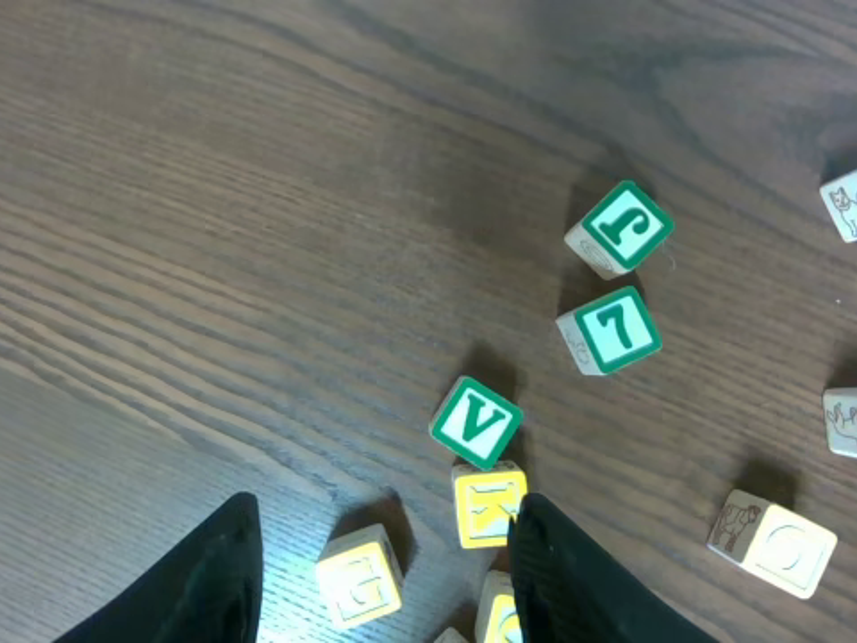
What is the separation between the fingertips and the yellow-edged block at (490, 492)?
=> around 16.1 centimeters
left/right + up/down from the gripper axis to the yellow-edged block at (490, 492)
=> right 4.7 centimeters, then down 10.0 centimeters
